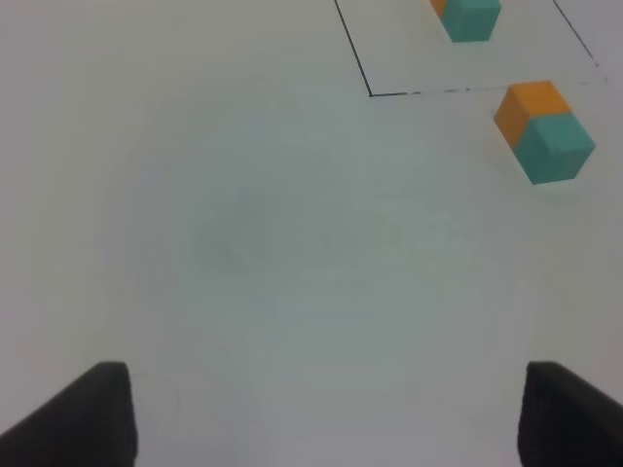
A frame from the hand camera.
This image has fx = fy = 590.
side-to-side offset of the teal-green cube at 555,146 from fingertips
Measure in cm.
18.3 centimeters to the right.
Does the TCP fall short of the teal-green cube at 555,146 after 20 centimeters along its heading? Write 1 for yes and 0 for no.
1
